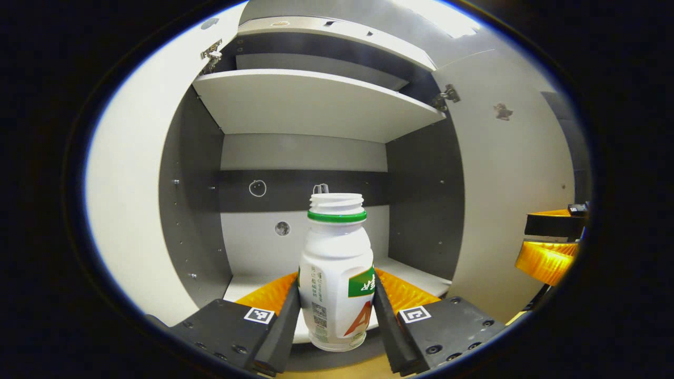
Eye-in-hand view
**Report the point-to-point distance between the spot at pixel (208,247) and the white bottle @ (335,273). [mm]**
302

**The spot at pixel (463,138) or the white bottle @ (335,273): which one is nearer the camera?**
white bottle @ (335,273)

**Check if the spot at pixel (214,296) is closer to camera than the spot at pixel (208,247). Yes or no?**
yes

**I'd like the distance from the camera to the spot at pixel (324,129). [mm]**
413

**What's the distance from my viewpoint to the spot at pixel (429,115)? [mm]**
302

**How far would I have to move to get from the spot at pixel (463,138) to the spot at pixel (231,86) in a straight line? [mm]**
437

**The spot at pixel (429,115) is how far from the spot at pixel (234,93)? [mm]**
397

